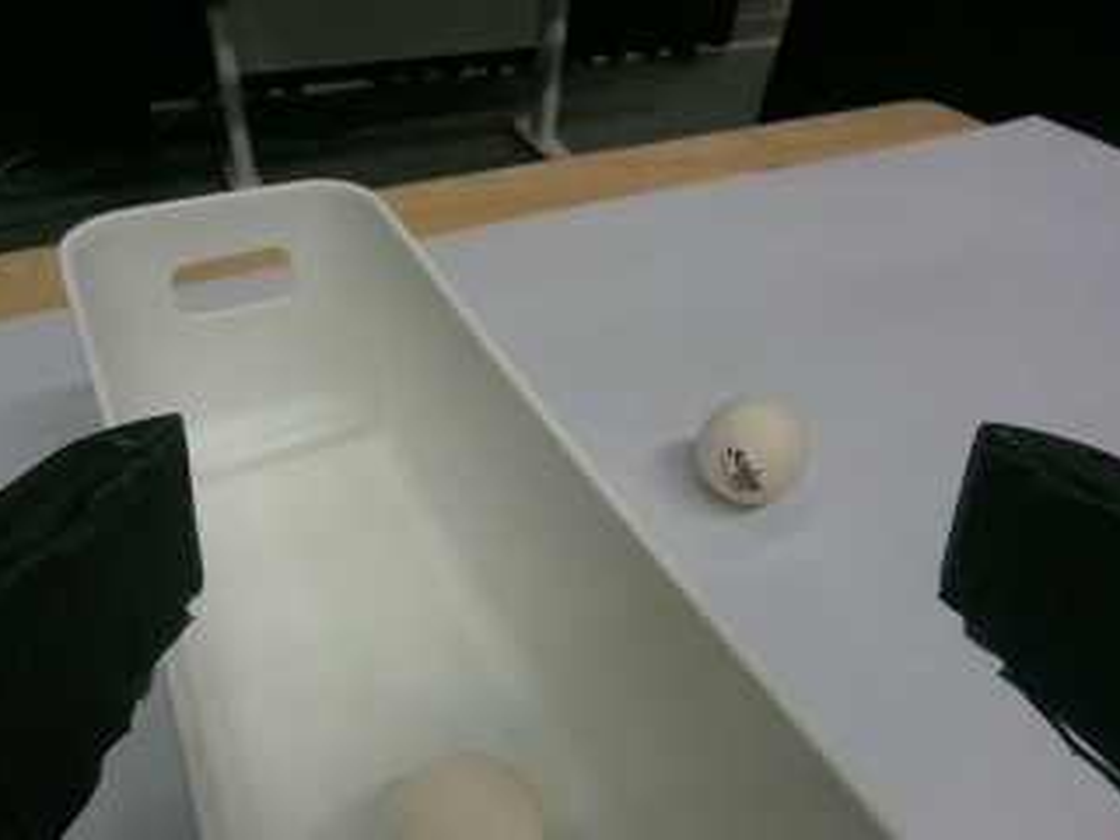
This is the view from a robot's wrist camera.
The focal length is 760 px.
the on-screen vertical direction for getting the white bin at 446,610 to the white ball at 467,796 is down
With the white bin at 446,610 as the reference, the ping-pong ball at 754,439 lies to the right in the picture.
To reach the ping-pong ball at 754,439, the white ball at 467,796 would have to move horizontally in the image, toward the right.
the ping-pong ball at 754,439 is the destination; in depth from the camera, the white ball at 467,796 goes farther
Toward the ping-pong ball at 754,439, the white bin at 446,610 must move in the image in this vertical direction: up.
